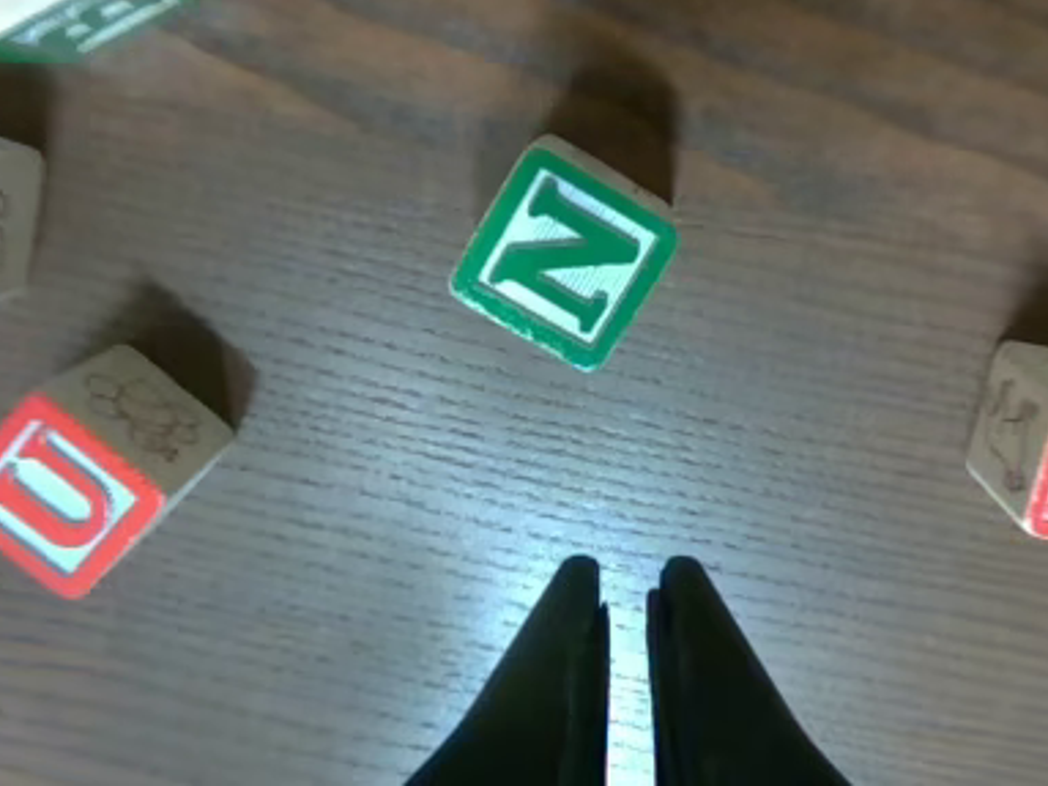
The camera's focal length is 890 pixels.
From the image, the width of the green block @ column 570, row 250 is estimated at 3.0 centimeters.
